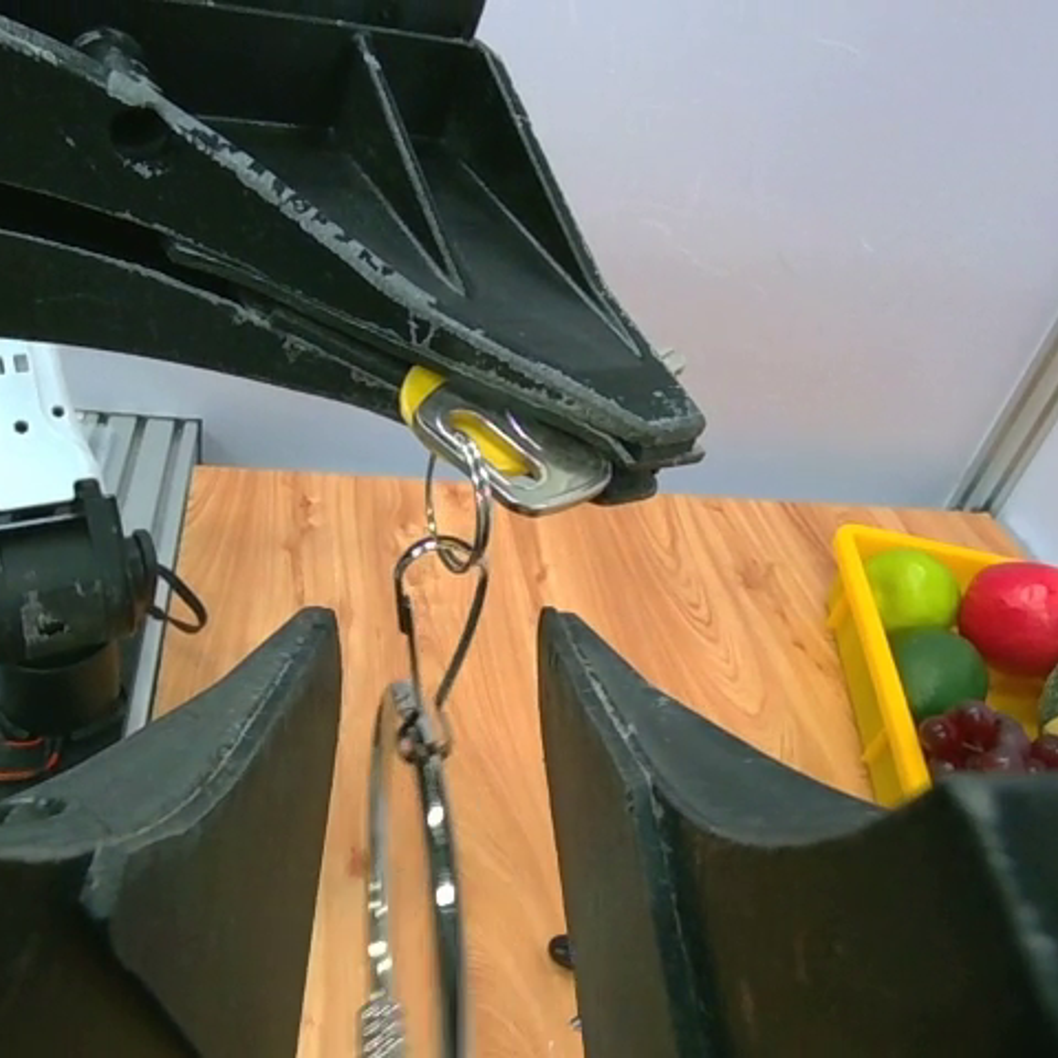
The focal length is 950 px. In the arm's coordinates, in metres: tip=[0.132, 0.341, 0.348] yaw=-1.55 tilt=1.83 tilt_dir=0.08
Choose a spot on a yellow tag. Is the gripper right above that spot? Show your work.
Yellow tag: pixel (422, 380)
Where the gripper would land: (411, 637)
Offset right in the picture ~ -0.005 m
Offset up in the picture ~ 0.005 m
Picture right, in the arm's axes = (cos(yaw), sin(yaw)) = (cos(-1.55), sin(-1.55)) = (0.021, -1.000)
Picture up, in the arm's axes = (-sin(yaw), cos(yaw)) = (1.000, 0.021)
Move = offset right * picture right + offset up * picture up = -0.005 * (0.021, -1.000) + 0.005 * (1.000, 0.021) = (0.005, 0.005) m
Goal = tip + move = (0.132, 0.341) + (0.005, 0.005) = (0.137, 0.346) m
Distance to move = sqrt(0.005**2 + 0.005**2) = 0.007 m
Lined up (within 0.02 m)? 0.007 < 0.02, so yes
